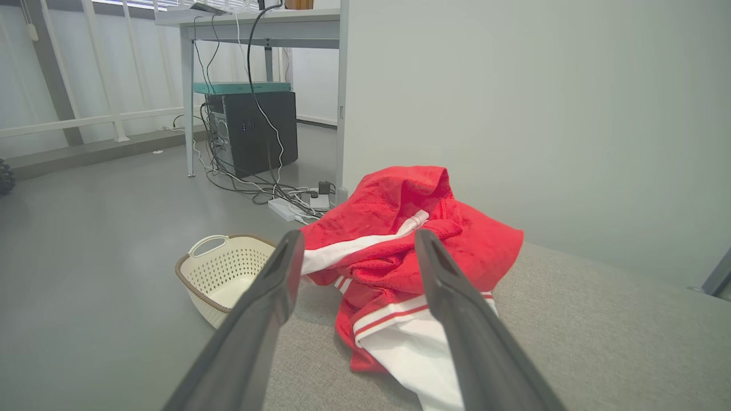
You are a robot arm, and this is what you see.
Based on this photo, what's the distance between the spot at 269,228 and the spot at 487,243 in inches? Roughly is fine. Format: JSON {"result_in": 42}
Give the pixel coordinates of the garment. Format: JSON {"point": [400, 240]}
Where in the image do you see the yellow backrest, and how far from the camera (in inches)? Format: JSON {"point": null, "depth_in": null}
